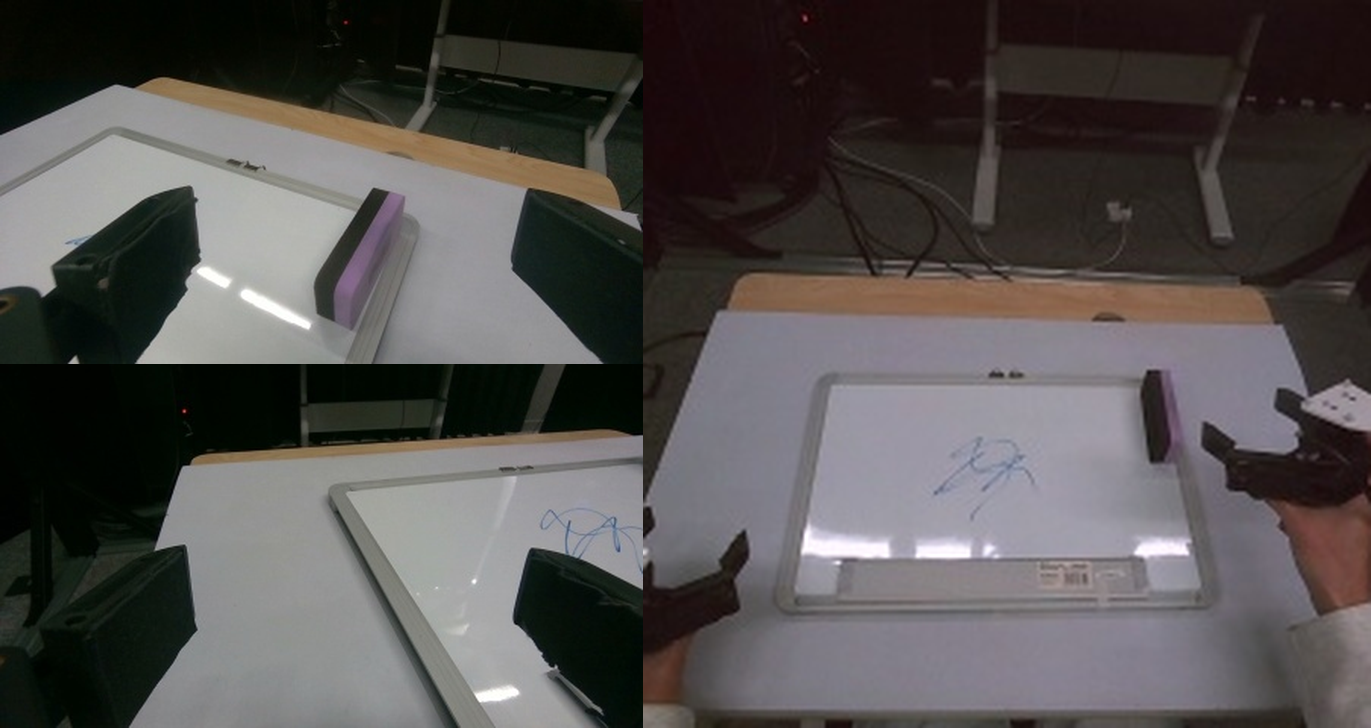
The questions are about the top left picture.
Which is further off, the surface at (335, 79) or the eraser near (361, 257)?

The surface at (335, 79)

distance camera the surface at (616, 70)

1.34 metres

What distance separates the surface at (376, 76) from the camera?

2.06 metres

How much distance separates the camera from the surface at (461, 66)?

1.61 metres

Which object lies further away from the lens, the surface at (525, 37) or the surface at (385, 87)?

The surface at (385, 87)

Distance of the surface at (184, 71) from the lens?

1.45 metres

Between the eraser near (361, 257) and the surface at (385, 87), what's the distance?

1.96 metres

